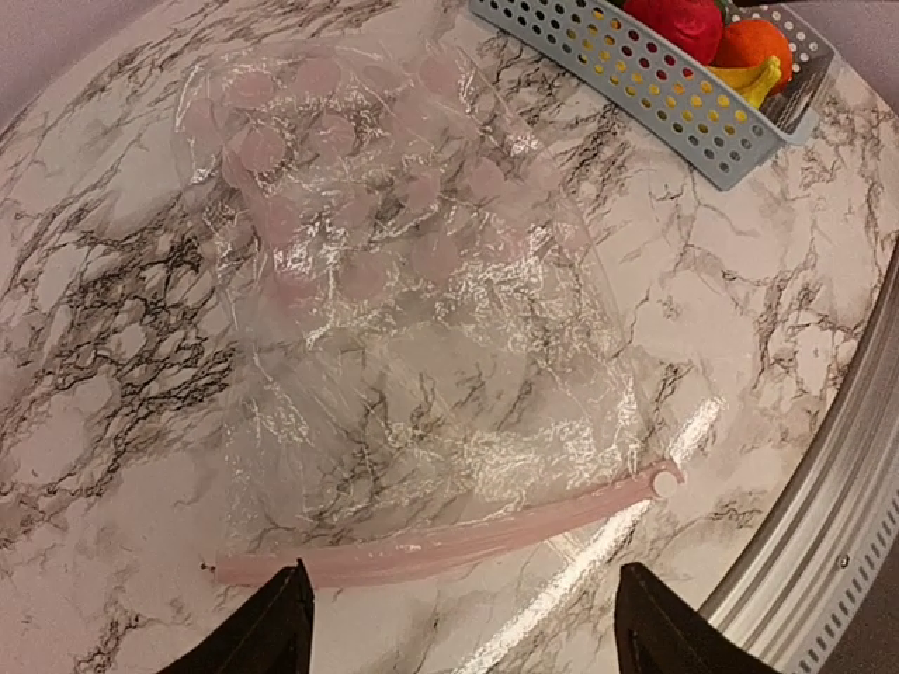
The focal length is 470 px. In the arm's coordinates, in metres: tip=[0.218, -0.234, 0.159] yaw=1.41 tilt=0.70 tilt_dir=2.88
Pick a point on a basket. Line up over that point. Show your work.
Basket: at (725, 136)
Where the gripper would land: (439, 523)
Error right in the image ≈ 0.194 m
Error up in the image ≈ 0.236 m
Image right, in the arm's axes = (cos(yaw), sin(yaw)) = (cos(1.41), sin(1.41)) = (0.160, 0.987)
Image up, in the arm's axes = (-sin(yaw), cos(yaw)) = (-0.987, 0.160)
Move = error right × image right + error up × image up = 0.194 × (0.160, 0.987) + 0.236 × (-0.987, 0.160) = (-0.202, 0.229) m
New position = tip + move = (0.218, -0.234) + (-0.202, 0.229) = (0.016, -0.005) m
Length of the move = √((-0.202)² + 0.229²) = 0.305 m
Already lined up (within 0.02 m)? 0.305 ≥ 0.02, so no
